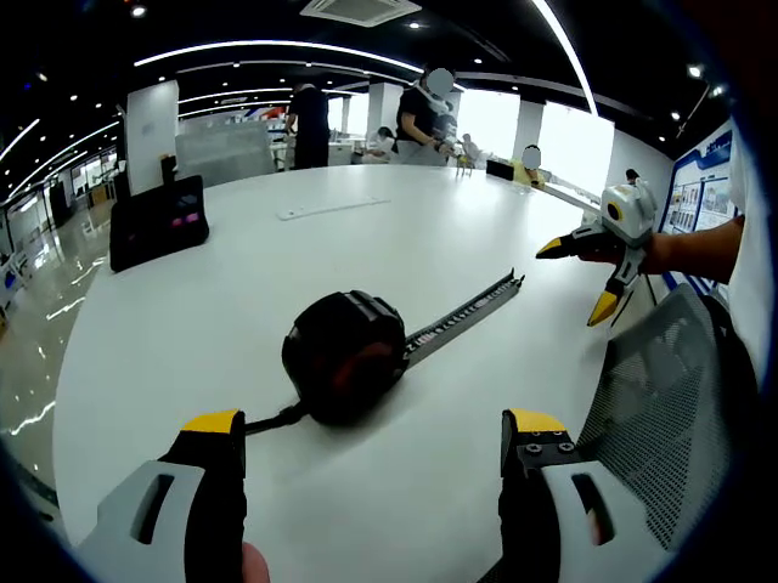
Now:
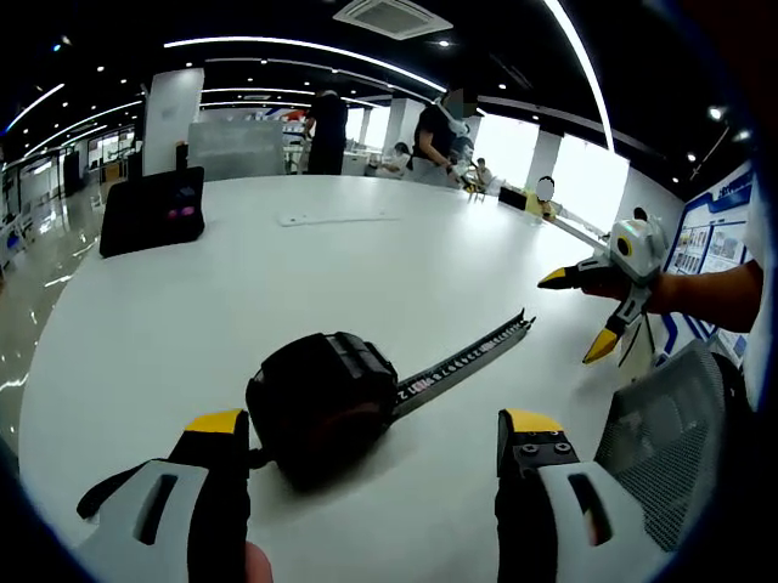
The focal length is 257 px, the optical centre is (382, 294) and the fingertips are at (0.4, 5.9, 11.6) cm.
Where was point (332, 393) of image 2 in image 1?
[353, 335]
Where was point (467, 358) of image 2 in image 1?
[464, 314]
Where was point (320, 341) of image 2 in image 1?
[339, 298]
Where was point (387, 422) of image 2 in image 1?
[399, 367]
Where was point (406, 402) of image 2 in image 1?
[414, 353]
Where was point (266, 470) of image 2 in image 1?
[300, 423]
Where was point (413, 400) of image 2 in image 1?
[420, 350]
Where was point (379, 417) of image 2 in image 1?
[392, 361]
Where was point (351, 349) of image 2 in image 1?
[365, 300]
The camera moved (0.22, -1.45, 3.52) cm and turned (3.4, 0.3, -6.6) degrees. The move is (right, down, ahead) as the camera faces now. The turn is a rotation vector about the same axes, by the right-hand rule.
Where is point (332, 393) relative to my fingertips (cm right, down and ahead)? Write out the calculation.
Match in image 1: (353, 335)
Lens distortion: too large to triangulate
Estimated depth ≈ 10.5 cm
Right of the camera ≈ -2.2 cm
Down from the camera ≈ 4.3 cm
From the fingertips = (right, down, depth) - fingertips = (-2.2, 4.3, 10.5) - (0.4, 5.9, 11.6) = (-2.6, -1.6, -1.1) cm
Would closing now pinch that exact spot? maybe
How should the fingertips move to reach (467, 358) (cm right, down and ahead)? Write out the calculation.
Match in image 1: (464, 314)
Lens distortion: too large to triangulate
Estimated depth ≈ 24.2 cm
Right of the camera ≈ 8.5 cm
Down from the camera ≈ 6.4 cm
From the fingertips = (right, down, depth) - fingertips = (8.5, 6.4, 24.2) - (0.4, 5.9, 11.6) = (8.1, 0.5, 12.6) cm
Would closing now pinch that exact spot? no
